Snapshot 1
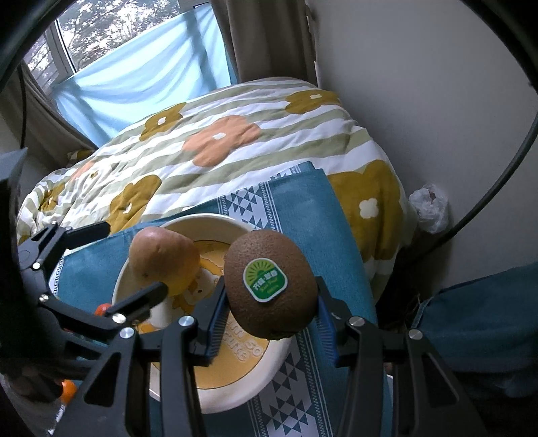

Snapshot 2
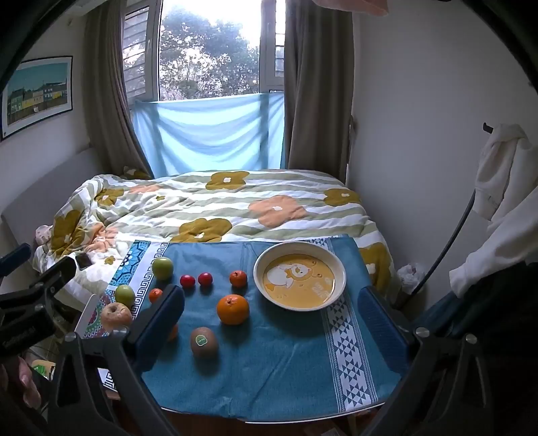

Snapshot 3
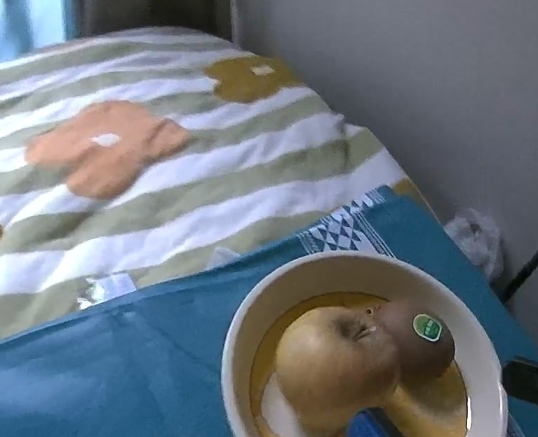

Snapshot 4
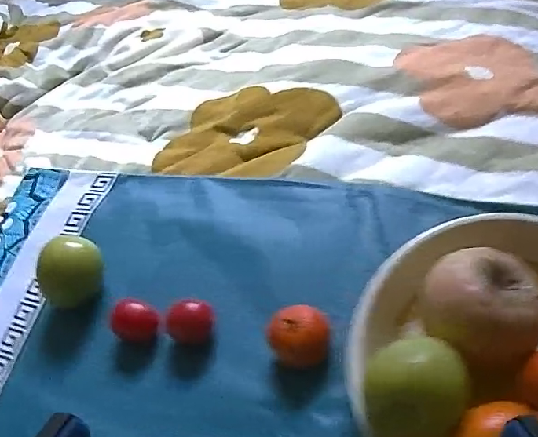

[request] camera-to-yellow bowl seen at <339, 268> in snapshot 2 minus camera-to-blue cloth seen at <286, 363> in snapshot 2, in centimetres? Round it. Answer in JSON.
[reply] {"value_cm": 14}
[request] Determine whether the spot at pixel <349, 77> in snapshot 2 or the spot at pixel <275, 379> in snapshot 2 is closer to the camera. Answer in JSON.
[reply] {"value": "spot at pixel <275, 379> in snapshot 2"}
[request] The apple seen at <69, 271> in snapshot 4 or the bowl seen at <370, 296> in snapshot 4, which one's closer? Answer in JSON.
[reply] {"value": "bowl"}
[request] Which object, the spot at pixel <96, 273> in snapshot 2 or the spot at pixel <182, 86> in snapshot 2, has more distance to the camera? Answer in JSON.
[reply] {"value": "spot at pixel <182, 86> in snapshot 2"}
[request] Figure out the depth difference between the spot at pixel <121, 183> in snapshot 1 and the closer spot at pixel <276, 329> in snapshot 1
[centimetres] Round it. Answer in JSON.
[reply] {"value_cm": 58}
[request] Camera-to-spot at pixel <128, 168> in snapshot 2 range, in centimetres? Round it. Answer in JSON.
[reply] {"value_cm": 150}
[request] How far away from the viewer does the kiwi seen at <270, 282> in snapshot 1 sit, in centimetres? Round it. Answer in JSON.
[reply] {"value_cm": 9}
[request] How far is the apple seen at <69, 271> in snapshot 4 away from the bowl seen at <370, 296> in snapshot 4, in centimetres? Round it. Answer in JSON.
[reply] {"value_cm": 21}
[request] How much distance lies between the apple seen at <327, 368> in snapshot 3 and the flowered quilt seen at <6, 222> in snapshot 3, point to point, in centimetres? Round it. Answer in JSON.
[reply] {"value_cm": 56}
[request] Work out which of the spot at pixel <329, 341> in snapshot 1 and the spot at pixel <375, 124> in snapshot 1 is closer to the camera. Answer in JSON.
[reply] {"value": "spot at pixel <329, 341> in snapshot 1"}
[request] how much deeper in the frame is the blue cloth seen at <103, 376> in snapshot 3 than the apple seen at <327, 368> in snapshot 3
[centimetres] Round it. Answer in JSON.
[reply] {"value_cm": 4}
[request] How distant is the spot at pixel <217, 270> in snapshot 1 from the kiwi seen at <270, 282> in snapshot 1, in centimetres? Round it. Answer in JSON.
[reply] {"value_cm": 13}
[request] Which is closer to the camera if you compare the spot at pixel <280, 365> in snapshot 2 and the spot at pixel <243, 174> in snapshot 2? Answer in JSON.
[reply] {"value": "spot at pixel <280, 365> in snapshot 2"}
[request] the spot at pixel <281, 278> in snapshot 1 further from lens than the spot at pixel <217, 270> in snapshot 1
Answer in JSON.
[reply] {"value": false}
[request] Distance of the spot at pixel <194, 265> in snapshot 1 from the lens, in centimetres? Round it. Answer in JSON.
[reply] {"value_cm": 18}
